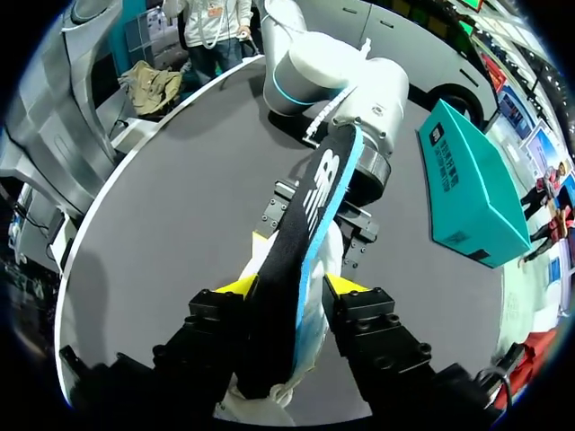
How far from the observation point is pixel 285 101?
0.283 meters

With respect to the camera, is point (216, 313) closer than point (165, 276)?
Yes

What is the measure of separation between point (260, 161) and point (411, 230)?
29.2 cm

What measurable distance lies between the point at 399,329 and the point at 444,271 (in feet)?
1.021

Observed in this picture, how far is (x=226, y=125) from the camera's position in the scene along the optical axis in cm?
35.7

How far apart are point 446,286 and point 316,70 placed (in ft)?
1.356

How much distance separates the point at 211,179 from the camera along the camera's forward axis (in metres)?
0.288

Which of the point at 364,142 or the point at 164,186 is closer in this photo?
the point at 364,142

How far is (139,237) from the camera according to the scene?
0.735 ft

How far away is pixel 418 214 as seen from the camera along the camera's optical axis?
12.03 inches

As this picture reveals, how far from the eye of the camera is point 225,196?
27.6cm

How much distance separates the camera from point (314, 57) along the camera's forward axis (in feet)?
0.647

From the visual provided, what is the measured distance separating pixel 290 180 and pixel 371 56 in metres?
2.330

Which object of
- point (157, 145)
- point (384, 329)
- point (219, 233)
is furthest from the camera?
point (157, 145)

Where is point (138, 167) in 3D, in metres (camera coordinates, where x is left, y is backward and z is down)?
(0.306, -0.285, -0.079)

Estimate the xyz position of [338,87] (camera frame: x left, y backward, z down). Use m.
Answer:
(-0.066, -0.228, -0.170)

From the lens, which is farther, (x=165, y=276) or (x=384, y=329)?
(x=165, y=276)

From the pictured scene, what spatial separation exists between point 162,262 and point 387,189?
1.289 ft

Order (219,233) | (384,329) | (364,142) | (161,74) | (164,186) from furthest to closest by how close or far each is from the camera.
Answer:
(161,74)
(164,186)
(219,233)
(364,142)
(384,329)

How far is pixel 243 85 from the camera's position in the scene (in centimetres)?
45.4

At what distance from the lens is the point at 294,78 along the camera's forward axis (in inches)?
9.03

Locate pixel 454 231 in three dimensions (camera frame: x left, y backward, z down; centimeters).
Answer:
(-27.6, -23.4, 4.2)

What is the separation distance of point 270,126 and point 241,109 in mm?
95
